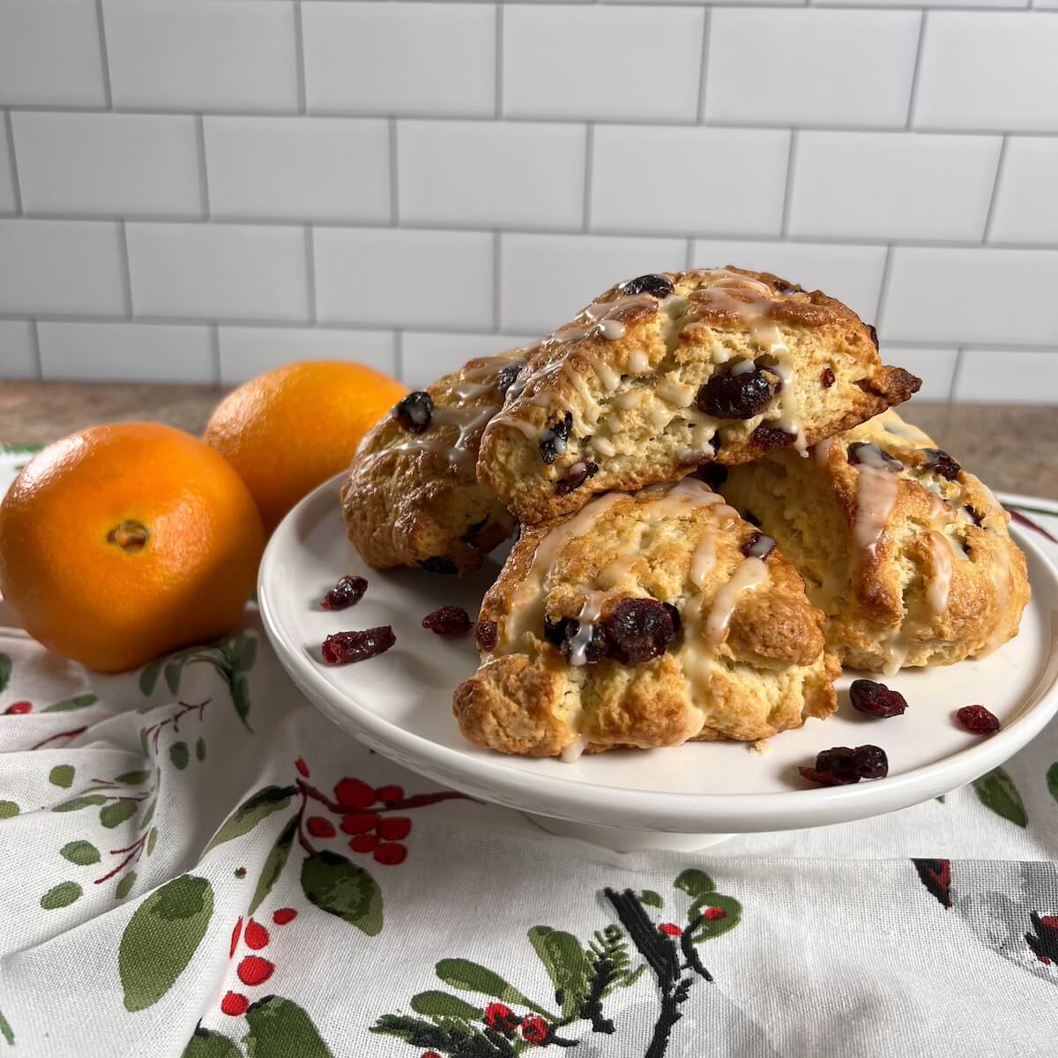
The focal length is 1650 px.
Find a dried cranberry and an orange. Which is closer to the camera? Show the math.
Dried cranberry: at (736, 393), depth: about 54.3 cm
Orange: at (298, 428), depth: about 70.7 cm
Depths: 54.3 < 70.7
Closer to the camera: dried cranberry
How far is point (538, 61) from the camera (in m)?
0.973
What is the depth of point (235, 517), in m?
0.664
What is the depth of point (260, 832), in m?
0.565
